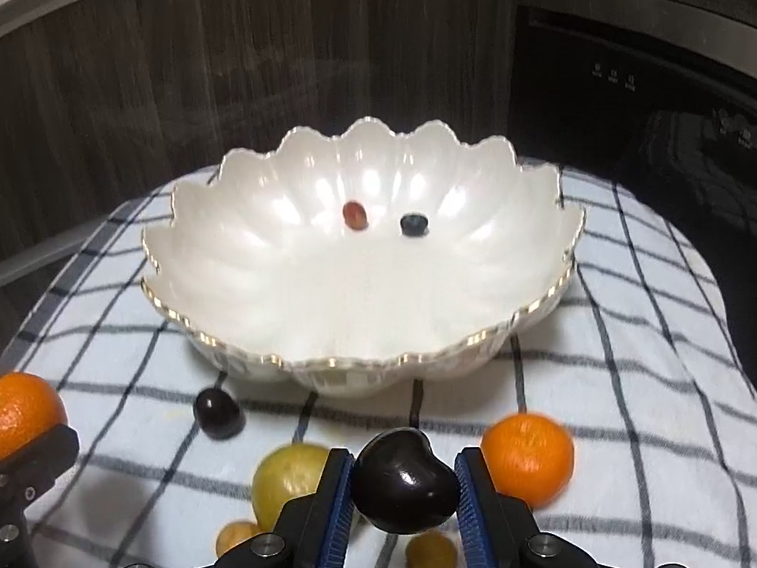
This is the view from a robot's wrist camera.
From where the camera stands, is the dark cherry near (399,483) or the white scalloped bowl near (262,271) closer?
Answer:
the dark cherry
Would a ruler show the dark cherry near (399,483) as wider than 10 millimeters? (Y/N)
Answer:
Y
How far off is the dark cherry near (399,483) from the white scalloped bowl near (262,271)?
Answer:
0.251 meters
